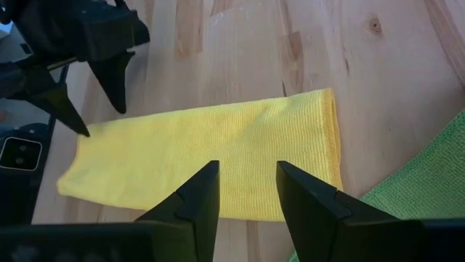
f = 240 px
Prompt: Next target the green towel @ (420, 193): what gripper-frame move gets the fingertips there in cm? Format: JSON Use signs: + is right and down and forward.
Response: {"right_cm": 11.1, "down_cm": 3.4, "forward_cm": 3.1}

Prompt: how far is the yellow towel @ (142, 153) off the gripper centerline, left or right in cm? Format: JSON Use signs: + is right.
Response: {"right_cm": -10.4}

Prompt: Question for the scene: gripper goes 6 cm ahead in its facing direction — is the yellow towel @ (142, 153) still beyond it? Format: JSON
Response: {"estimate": true}

